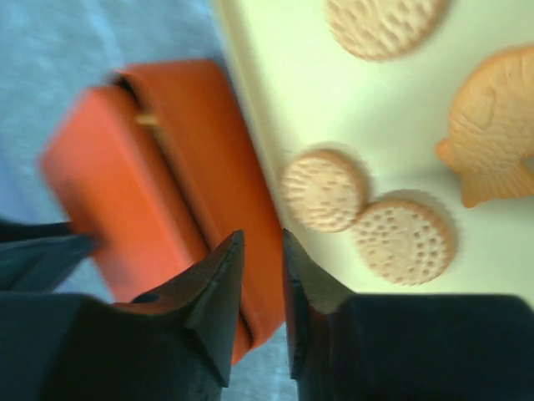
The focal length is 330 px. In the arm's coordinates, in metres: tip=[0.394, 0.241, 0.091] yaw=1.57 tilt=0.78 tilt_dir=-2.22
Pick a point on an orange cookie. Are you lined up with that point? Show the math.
Orange cookie: at (323, 188)
Spot straight below the gripper: (320, 201)
Offset right in the picture ≈ 0.001 m
Offset up in the picture ≈ 0.008 m
Picture right, in the arm's axes = (cos(yaw), sin(yaw)) = (cos(1.57), sin(1.57)) = (0.001, 1.000)
Picture up, in the arm's axes = (-sin(yaw), cos(yaw)) = (-1.000, 0.001)
Move = offset right · picture right + offset up · picture up = 0.001 · (0.001, 1.000) + 0.008 · (-1.000, 0.001) = (-0.008, 0.001) m
New position = tip + move = (0.394, 0.241) + (-0.008, 0.001) = (0.386, 0.242) m
Length of the move = √((-0.008)² + 0.001²) = 0.008 m
Lined up (within 0.02 m)? 0.008 < 0.02, so yes
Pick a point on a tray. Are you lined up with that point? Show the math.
Tray: at (309, 95)
Spot straight below the gripper: (320, 201)
Offset right in the picture ≈ -0.016 m
Offset up in the picture ≈ 0.055 m
Picture right, in the arm's axes = (cos(yaw), sin(yaw)) = (cos(1.57), sin(1.57)) = (0.001, 1.000)
Picture up, in the arm's axes = (-sin(yaw), cos(yaw)) = (-1.000, 0.001)
Move = offset right · picture right + offset up · picture up = -0.016 · (0.001, 1.000) + 0.055 · (-1.000, 0.001) = (-0.055, -0.016) m
New position = tip + move = (0.394, 0.241) + (-0.055, -0.016) = (0.339, 0.225) m
Length of the move = √((-0.055)² + (-0.016)²) = 0.057 m
Lined up (within 0.02 m)? 0.057 ≥ 0.02, so no
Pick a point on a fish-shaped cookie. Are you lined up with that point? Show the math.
Fish-shaped cookie: at (488, 144)
Spot straight below the gripper: (320, 201)
Offset right in the picture ≈ 0.072 m
Offset up in the picture ≈ 0.046 m
Picture right, in the arm's axes = (cos(yaw), sin(yaw)) = (cos(1.57), sin(1.57)) = (0.001, 1.000)
Picture up, in the arm's axes = (-sin(yaw), cos(yaw)) = (-1.000, 0.001)
Move = offset right · picture right + offset up · picture up = 0.072 · (0.001, 1.000) + 0.046 · (-1.000, 0.001) = (-0.046, 0.072) m
New position = tip + move = (0.394, 0.241) + (-0.046, 0.072) = (0.348, 0.313) m
Length of the move = √((-0.046)² + 0.072²) = 0.085 m
Lined up (within 0.02 m)? 0.085 ≥ 0.02, so no
